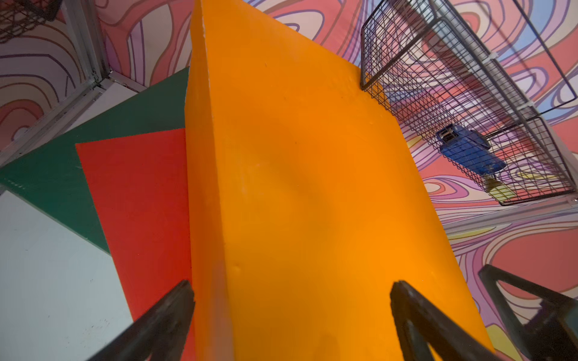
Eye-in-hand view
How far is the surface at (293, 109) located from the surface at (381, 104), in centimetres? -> ~16.7 cm
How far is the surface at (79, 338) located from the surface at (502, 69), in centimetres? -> ~75.2 cm
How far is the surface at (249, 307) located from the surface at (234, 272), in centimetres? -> ~1.6 cm
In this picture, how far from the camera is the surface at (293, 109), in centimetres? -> ~16.3 cm
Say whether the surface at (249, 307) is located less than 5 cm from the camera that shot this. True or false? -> false
